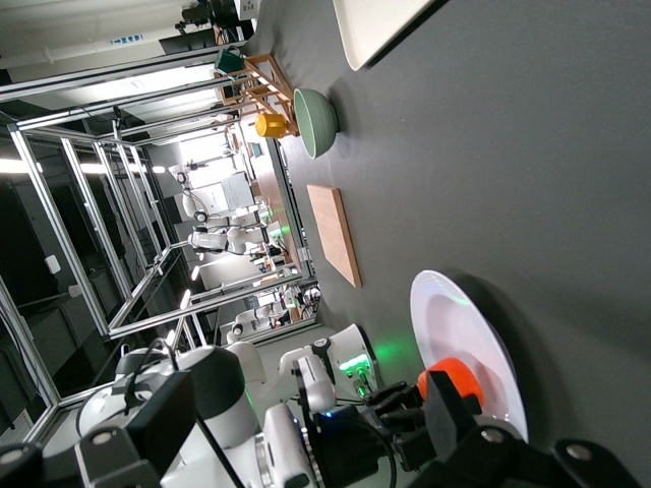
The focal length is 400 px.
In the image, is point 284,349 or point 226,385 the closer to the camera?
point 226,385

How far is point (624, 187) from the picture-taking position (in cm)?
22.4

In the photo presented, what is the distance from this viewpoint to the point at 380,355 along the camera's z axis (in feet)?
3.135

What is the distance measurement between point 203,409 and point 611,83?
46.4cm

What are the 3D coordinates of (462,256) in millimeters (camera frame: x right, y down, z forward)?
(145, 12, 429)

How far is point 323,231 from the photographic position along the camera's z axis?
3.713 ft

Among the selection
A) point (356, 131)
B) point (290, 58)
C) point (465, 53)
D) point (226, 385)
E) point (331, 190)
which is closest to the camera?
point (465, 53)

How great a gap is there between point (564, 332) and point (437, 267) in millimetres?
200

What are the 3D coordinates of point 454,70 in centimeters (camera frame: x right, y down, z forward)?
(11.1, -15.5, 34.6)

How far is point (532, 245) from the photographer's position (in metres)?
0.313

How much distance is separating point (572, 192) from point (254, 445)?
0.399 m

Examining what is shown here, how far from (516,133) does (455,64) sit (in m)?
0.093

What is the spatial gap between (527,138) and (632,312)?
13.5cm

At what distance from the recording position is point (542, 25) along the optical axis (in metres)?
0.245

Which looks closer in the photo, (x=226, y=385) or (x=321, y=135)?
(x=226, y=385)

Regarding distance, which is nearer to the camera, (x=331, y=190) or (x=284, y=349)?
(x=331, y=190)

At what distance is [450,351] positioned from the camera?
0.502 meters

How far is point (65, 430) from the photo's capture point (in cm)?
137.2

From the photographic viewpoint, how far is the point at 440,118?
390 mm

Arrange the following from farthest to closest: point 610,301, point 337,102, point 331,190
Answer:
point 331,190 > point 337,102 > point 610,301

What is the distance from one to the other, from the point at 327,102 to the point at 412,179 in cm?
30.7

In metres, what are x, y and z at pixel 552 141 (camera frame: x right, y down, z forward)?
(0.151, -0.070, 0.264)

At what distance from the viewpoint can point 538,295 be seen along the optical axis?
12.70 inches
